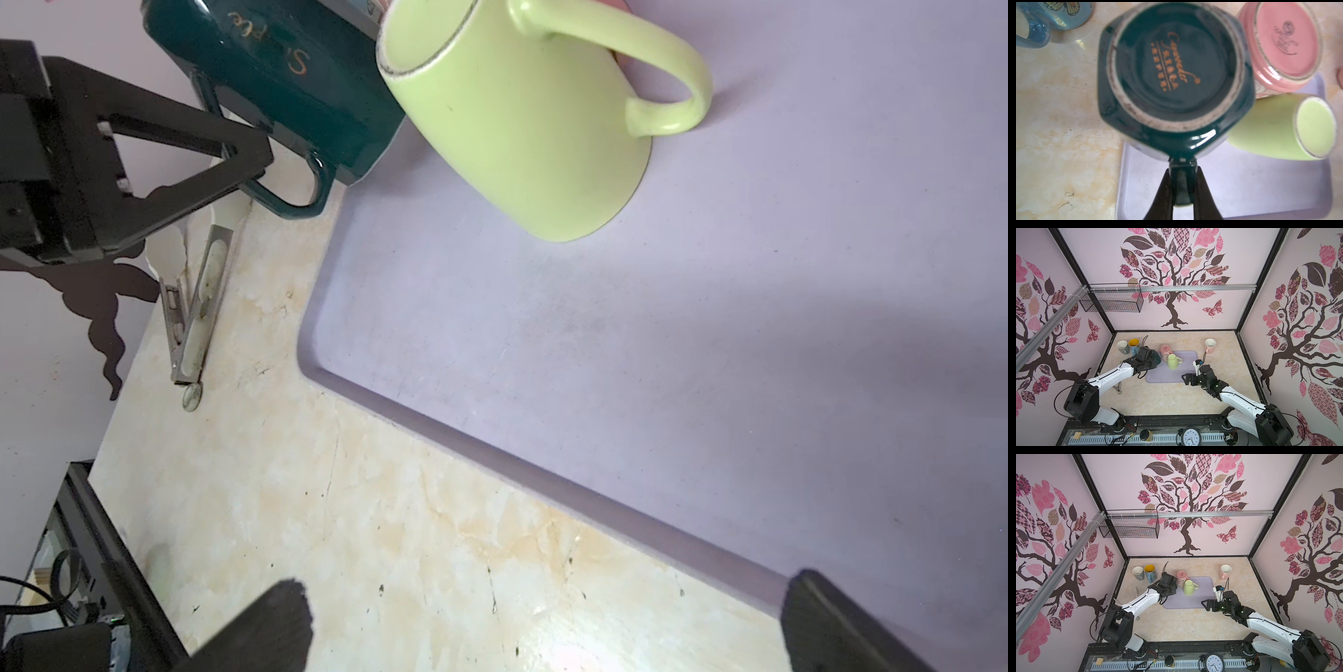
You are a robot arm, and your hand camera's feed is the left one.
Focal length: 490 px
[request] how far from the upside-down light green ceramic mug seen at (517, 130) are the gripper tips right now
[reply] 6.0 inches
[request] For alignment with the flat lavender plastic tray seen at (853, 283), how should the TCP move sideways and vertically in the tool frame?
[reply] 4.1 inches to the right / 0.9 inches up
